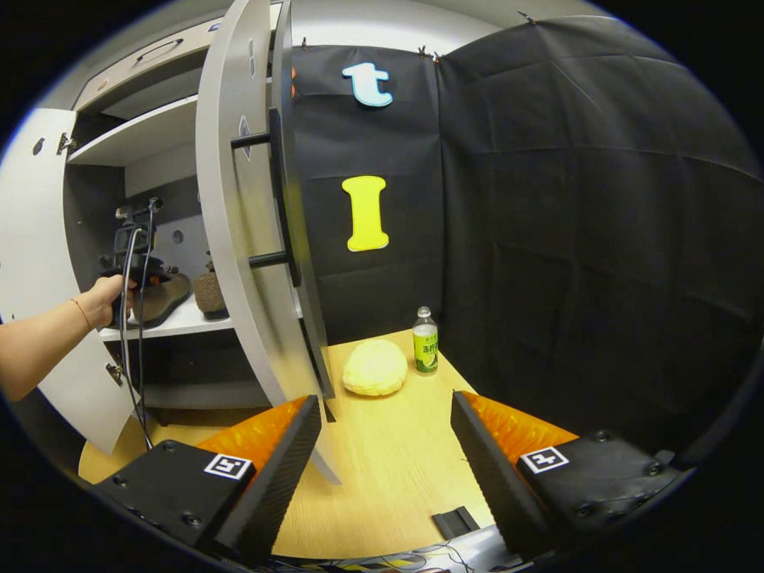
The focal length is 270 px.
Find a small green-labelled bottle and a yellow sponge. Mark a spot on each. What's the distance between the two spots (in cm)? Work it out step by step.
Small green-labelled bottle: at (424, 330), depth ≈ 70.1 cm
Yellow sponge: at (375, 368), depth ≈ 68.0 cm
Difference in the image plane ≈ 17.2 cm
Depth difference = 70.1 - 68.0 = 2.1 cm
Distance = √(difference in the image plane² + depth difference²) = √(17.2² + 2.1²) = 17.3 cm
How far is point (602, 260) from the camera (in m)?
0.545
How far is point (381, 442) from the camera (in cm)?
50.7
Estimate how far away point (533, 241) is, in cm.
77.9
